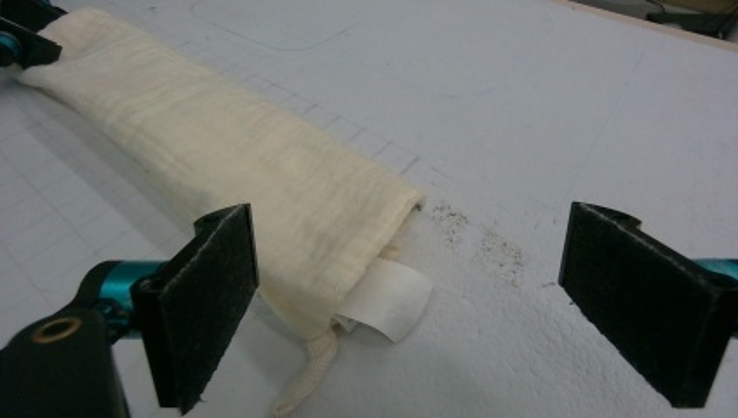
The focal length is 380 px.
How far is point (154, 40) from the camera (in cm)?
26.4
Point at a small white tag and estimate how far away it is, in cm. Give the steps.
Pixel: (385, 302)
Edges: (357, 284), (415, 323)
Size in the image = sqrt((415 - 357)^2 + (323 - 284)^2) = 70 px
Real size: about 2.7 cm
Distance from the camera = focal length * real size / size in the image = 380 * 2.7 / 70 = 14.7 cm
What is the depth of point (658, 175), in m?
0.206
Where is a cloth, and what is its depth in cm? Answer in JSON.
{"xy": [223, 152], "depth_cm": 19.0}
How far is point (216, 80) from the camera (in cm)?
23.3
